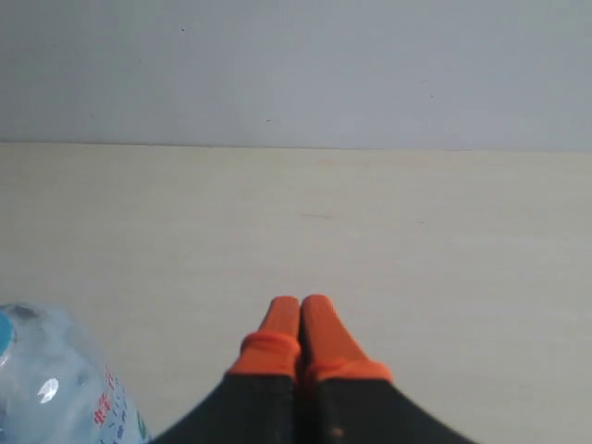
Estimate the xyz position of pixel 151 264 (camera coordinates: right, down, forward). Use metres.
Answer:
(-0.156, 0.065, 0.499)

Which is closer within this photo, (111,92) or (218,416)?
(218,416)

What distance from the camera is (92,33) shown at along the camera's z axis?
0.562 meters

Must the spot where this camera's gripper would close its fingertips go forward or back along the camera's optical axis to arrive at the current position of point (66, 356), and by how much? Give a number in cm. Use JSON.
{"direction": "forward", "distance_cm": 9.1}

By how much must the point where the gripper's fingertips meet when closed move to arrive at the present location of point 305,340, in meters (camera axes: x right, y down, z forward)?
(0.001, -0.004, -0.022)

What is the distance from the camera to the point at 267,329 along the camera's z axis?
0.096m

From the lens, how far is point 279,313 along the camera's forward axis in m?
0.105

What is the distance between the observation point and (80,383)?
0.696 ft

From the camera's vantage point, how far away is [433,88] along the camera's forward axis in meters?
0.561

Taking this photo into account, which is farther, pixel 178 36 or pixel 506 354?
pixel 178 36

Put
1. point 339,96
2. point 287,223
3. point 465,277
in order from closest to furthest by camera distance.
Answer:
point 465,277, point 287,223, point 339,96

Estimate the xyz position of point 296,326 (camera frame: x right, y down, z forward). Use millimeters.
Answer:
(0, 26, 99)

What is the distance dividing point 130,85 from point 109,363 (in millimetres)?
361

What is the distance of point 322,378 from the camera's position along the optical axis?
0.259 feet

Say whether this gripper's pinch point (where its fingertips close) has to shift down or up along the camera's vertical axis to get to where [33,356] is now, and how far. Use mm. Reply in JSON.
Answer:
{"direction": "down", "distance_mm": 34}

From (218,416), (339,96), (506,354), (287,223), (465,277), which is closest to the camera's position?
(218,416)

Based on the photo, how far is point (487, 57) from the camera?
0.527m

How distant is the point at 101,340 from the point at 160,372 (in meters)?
0.072

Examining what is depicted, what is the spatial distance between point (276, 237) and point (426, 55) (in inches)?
10.77

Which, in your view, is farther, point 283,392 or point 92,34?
point 92,34

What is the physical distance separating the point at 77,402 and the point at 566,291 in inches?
16.86

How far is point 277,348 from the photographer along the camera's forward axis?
0.292 ft

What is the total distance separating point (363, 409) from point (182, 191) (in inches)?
21.42

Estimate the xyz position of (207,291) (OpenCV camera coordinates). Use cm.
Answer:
(-8.9, 8.9, 46.5)

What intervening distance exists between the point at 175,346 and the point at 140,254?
131 mm

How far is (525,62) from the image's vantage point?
52.6cm

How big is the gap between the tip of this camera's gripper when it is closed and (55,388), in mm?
141
